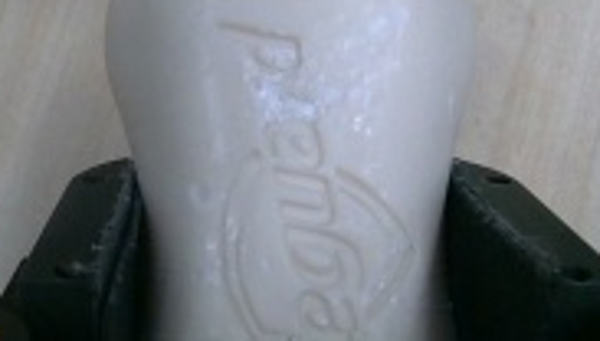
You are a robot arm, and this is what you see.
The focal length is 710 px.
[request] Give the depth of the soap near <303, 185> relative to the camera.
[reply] About 2.9 inches.
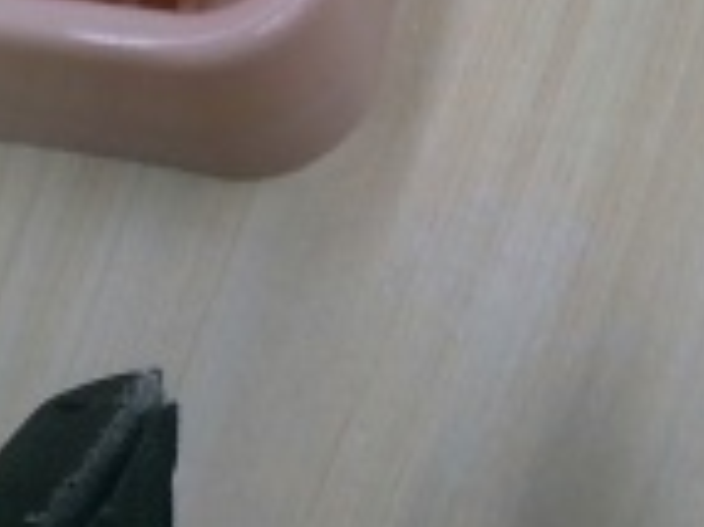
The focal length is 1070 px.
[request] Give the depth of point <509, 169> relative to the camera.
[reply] About 6.5 inches.
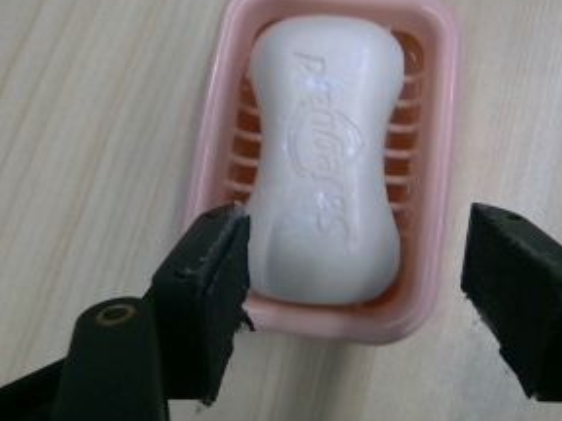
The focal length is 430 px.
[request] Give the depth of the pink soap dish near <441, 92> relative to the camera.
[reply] About 5.4 inches.
